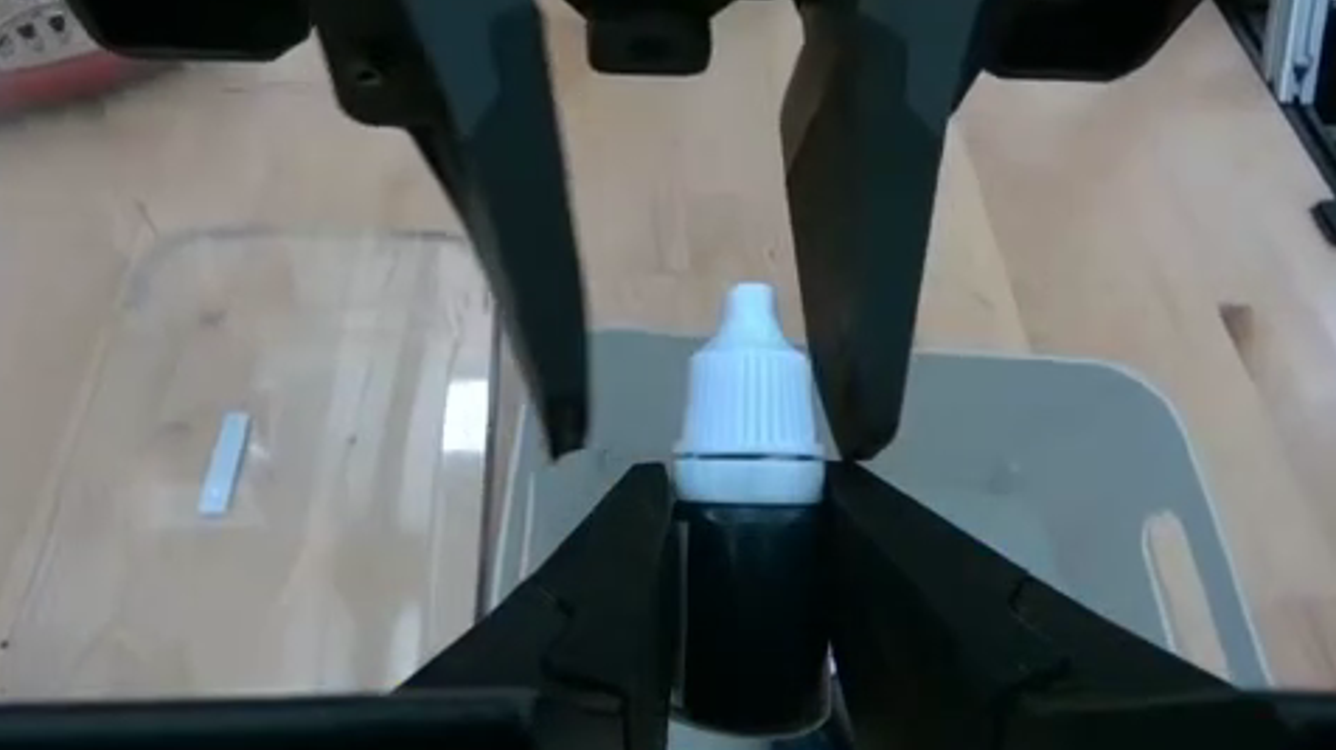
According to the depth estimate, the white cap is ten centimetres from the camera.
